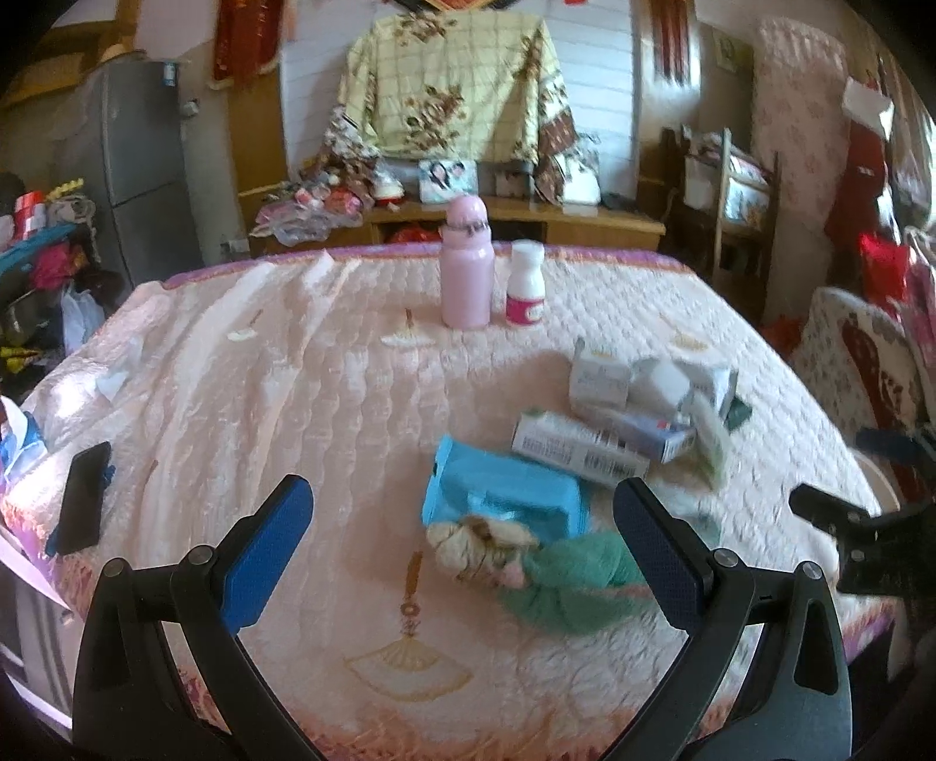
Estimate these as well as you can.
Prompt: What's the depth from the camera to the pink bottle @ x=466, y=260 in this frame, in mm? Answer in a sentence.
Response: The z-distance from the camera to the pink bottle @ x=466, y=260 is 403 millimetres.

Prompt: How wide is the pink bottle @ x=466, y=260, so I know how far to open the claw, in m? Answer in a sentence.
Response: The breadth of the pink bottle @ x=466, y=260 is about 0.064 metres.

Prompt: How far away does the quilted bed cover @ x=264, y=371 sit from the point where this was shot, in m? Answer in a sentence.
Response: From where the picture was taken, the quilted bed cover @ x=264, y=371 is about 0.394 metres away.

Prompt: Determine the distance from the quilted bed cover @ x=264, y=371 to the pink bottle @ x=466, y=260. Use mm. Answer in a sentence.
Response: The distance separating the quilted bed cover @ x=264, y=371 and the pink bottle @ x=466, y=260 is roughly 278 millimetres.

